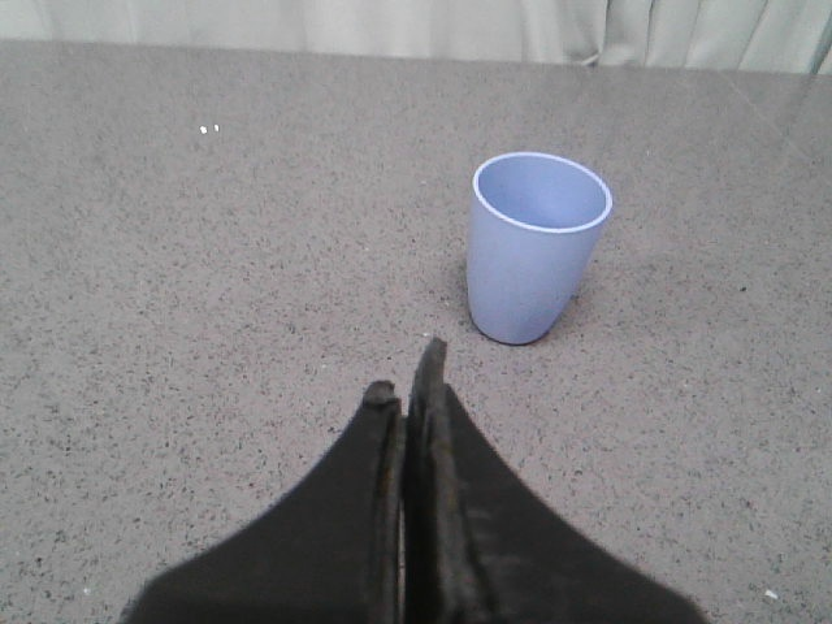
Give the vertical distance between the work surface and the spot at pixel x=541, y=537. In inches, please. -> 9.3 in
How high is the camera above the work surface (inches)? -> 12.0 in
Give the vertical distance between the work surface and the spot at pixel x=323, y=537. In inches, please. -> 9.3 in
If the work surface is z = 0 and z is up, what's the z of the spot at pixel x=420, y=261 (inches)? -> 0.0 in
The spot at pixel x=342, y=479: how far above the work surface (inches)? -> 9.0 in
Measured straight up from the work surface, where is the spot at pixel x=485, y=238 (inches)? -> 3.3 in
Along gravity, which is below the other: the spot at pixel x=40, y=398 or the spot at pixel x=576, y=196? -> the spot at pixel x=40, y=398
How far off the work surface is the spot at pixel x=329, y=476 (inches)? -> 8.9 in
